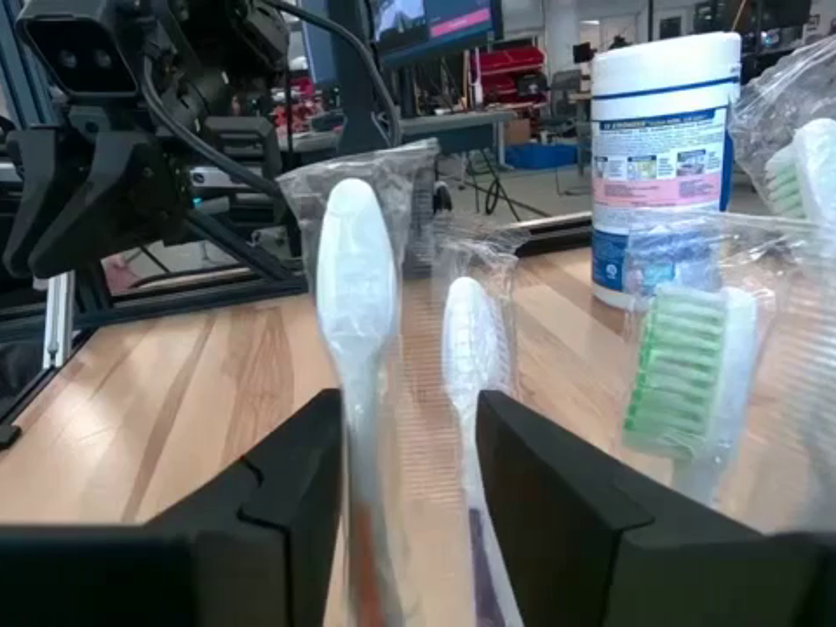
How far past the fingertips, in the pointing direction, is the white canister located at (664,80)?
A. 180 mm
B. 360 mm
B. 360 mm

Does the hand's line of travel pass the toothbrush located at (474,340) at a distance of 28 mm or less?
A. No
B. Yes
B. Yes

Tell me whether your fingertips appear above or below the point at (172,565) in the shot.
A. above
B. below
A. above

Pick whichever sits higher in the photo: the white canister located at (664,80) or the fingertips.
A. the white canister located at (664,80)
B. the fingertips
A. the white canister located at (664,80)

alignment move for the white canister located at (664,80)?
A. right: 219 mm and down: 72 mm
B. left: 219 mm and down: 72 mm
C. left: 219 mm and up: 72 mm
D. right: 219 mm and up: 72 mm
D. right: 219 mm and up: 72 mm

